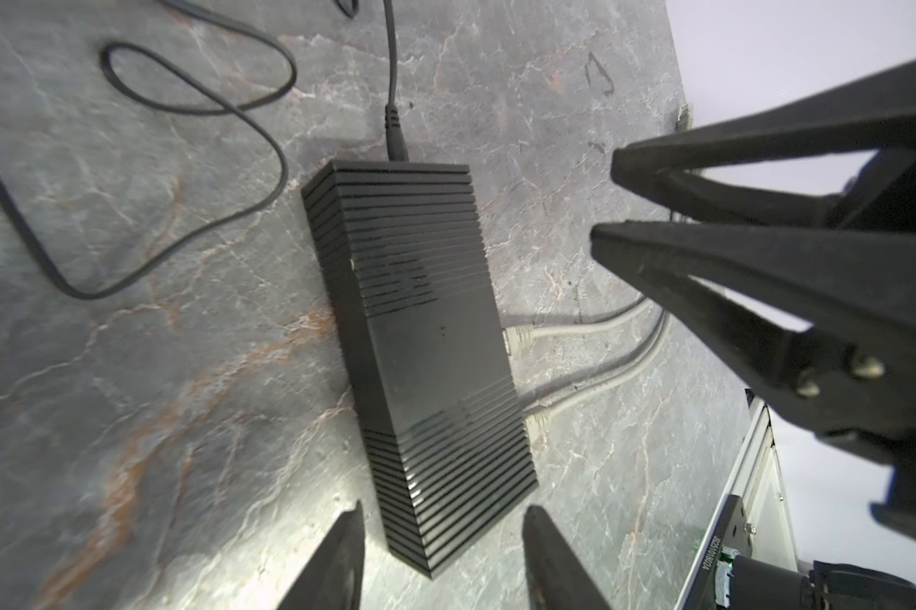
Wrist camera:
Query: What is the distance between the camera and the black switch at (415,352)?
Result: Approx. 135 mm
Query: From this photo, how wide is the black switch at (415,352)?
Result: Approx. 68 mm
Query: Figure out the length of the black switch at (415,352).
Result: Approx. 137 mm
